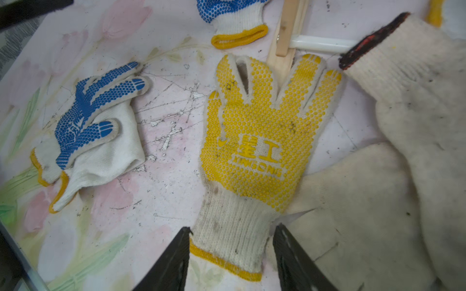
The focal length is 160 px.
How do I reposition the tool tip sideways and up or down so it's aimed at the yellow-dotted glove located at (254, 141)? A rough figure will do. Use a full sentence.
=> Pointing the fingers straight at the yellow-dotted glove located at (254, 141) calls for a shift of 2cm right and 2cm up.
how far ahead along the gripper direction is the yellow-dotted glove located at (254, 141)
A rough figure will do. Use a full sentence.
=> Along the gripper's pointing direction, the yellow-dotted glove located at (254, 141) lies ahead of the fingertips by 8cm.
